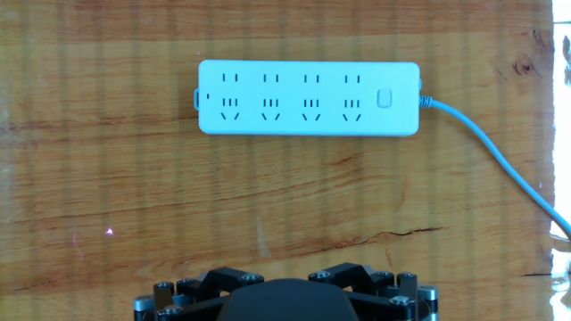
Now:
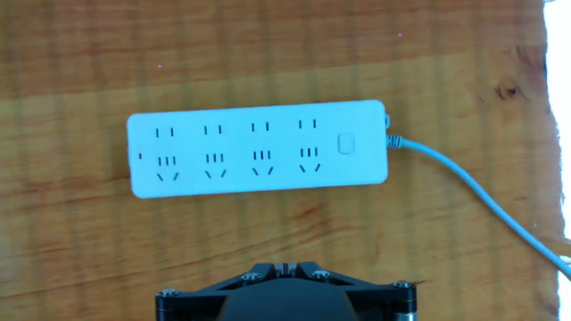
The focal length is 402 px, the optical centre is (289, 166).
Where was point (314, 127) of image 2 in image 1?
[358, 82]
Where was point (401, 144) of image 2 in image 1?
[431, 104]
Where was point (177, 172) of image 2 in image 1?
[238, 112]
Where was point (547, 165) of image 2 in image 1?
[553, 133]
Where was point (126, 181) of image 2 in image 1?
[190, 120]
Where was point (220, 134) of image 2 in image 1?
[277, 82]
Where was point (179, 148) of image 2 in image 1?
[242, 92]
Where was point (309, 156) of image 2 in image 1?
[351, 107]
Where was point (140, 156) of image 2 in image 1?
[208, 96]
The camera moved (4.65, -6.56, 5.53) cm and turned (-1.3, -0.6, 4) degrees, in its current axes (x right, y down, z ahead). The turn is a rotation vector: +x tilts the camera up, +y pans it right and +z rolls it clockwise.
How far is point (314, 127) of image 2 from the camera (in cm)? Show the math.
Match in image 1: (358, 82)
Lens distortion: small
With the camera's turn undone = (358, 82) rotated by (1.3, 0.6, -4) degrees = (356, 67)
Shift in y = 67 - 127 = -60 px
Pixels from centre = 67 - 166 = -99 px
Depth = (focal length * move down - pixels from centre * move ahead) / shift = (402 * (-6.56) - (-99) * 5.53) / (-60) = (-2637.12 - (-547.47)) / (-60) = -2089.65 / (-60) = 34.8 cm
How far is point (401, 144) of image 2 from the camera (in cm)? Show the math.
Match in image 1: (431, 104)
Lens distortion: small
With the camera's turn undone = (431, 104) rotated by (1.3, 0.6, -4) degrees = (431, 84)
Shift in y = 84 - 144 = -60 px
Pixels from centre = 84 - 166 = -82 px
Depth = (focal length * move down - pixels from centre * move ahead) / shift = (402 * (-6.56) - (-82) * 5.53) / (-60) = (-2637.12 - (-453.46)) / (-60) = -2183.66 / (-60) = 36.4 cm
